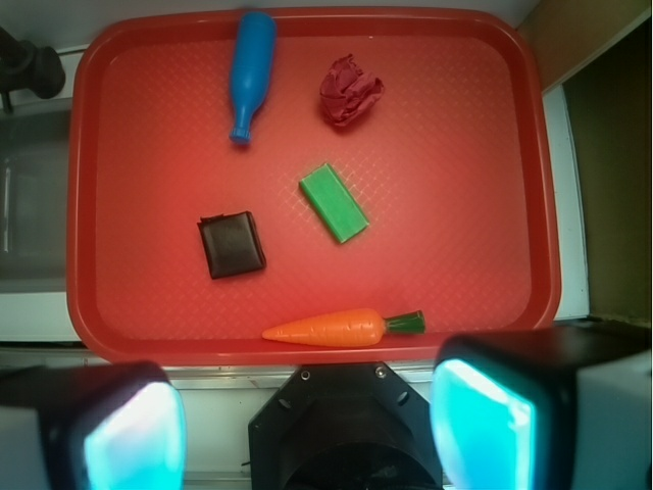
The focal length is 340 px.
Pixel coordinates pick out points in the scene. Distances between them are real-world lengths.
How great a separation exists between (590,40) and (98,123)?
0.408 m

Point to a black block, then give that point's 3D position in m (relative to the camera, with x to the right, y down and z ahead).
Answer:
[233,243], at (-0.063, -0.005, 0.274)

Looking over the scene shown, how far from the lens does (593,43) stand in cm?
21.6

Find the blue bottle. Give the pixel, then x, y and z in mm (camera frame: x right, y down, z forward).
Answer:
[250,74], at (-50, -148, 278)

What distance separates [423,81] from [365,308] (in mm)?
215

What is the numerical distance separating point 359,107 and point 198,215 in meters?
0.165

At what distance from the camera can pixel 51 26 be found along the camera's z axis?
281 millimetres

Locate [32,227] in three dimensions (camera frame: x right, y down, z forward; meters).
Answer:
(-0.253, -0.021, 0.288)

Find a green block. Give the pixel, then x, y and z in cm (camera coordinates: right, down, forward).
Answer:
(334, 202), at (2.0, -4.0, 28.3)

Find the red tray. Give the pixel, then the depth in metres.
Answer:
(458, 205), 0.296 metres

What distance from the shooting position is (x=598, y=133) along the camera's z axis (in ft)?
0.882

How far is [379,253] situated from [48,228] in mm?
296

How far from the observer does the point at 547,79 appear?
0.896ft

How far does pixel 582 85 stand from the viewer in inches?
10.98

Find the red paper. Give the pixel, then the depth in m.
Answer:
(351,91), 0.274 m

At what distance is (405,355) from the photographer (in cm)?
26.7

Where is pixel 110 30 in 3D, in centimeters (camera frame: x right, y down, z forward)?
(-18.5, -20.4, 29.0)

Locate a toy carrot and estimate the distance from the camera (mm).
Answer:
(342,328), 265 mm

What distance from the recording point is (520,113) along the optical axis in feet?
0.979

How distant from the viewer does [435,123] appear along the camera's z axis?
11.87 inches
